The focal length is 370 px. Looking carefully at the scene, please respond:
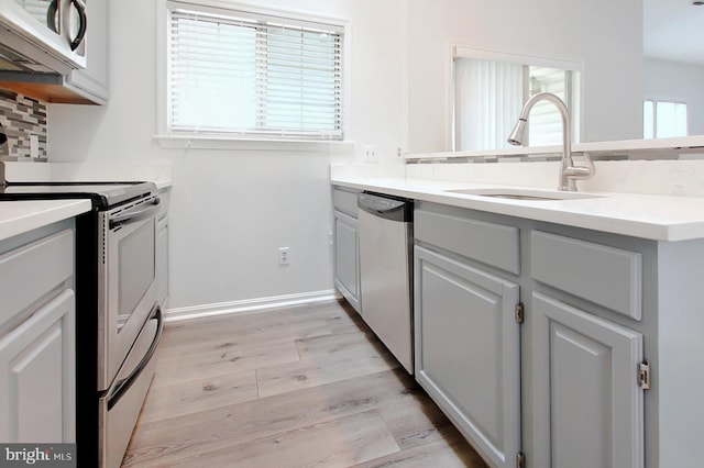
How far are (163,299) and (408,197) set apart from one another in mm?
1589

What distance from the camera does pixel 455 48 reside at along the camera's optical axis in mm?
2855

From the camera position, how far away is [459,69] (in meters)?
2.88

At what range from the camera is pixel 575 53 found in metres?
2.76

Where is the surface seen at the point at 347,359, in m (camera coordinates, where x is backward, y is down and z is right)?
(-1.90, 0.64, -0.03)

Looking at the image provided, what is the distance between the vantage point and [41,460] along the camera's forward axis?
76 cm

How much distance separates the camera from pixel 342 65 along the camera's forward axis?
2732mm

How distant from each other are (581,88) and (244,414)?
9.69 feet

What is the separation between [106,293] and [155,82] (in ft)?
5.95

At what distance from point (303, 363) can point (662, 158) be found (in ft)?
5.46

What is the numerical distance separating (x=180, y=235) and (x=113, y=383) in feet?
5.02

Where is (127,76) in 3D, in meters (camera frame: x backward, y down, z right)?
(-2.25, -0.96, -1.36)

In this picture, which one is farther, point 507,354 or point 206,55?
point 206,55

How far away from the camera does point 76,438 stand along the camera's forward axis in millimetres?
933

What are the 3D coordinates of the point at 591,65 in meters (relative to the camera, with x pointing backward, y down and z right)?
(-2.68, -1.22, 1.72)

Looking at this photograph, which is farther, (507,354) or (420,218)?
(420,218)

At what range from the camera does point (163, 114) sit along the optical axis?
232 cm

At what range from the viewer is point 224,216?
2.52 meters

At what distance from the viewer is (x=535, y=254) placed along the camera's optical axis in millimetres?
869

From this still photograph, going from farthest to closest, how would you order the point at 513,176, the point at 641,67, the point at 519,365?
the point at 641,67, the point at 513,176, the point at 519,365

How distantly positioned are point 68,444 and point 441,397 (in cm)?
108

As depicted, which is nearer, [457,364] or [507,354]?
[507,354]

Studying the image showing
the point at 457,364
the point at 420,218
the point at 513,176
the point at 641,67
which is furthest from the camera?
the point at 641,67
